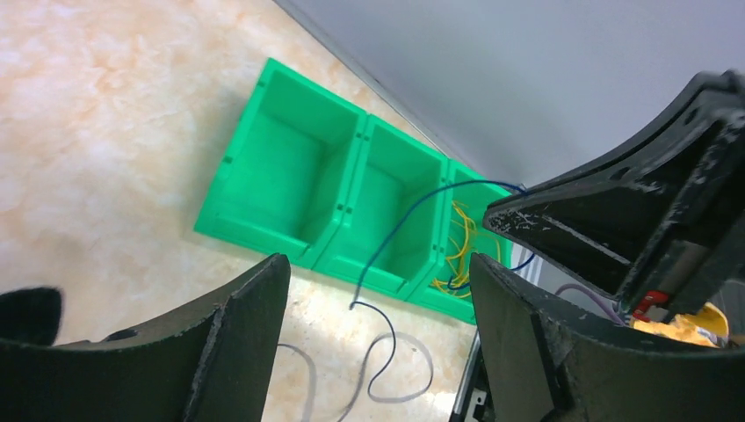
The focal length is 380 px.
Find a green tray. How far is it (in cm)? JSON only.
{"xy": [278, 195], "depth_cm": 43.0}
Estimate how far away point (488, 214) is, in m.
0.221
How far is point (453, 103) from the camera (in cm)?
59.8
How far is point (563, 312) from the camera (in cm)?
8.7
